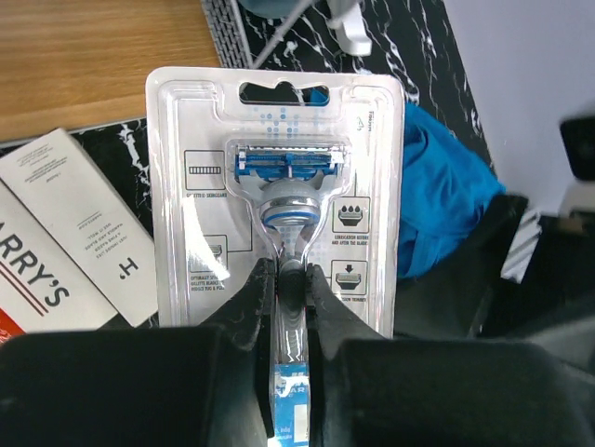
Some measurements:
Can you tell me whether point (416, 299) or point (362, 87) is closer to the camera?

Point (362, 87)

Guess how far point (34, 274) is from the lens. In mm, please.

275 millimeters

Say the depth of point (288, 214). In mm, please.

138 millimeters

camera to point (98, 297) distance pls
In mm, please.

292 millimeters

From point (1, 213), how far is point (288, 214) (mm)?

253 millimeters

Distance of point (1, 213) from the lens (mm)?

267 millimeters

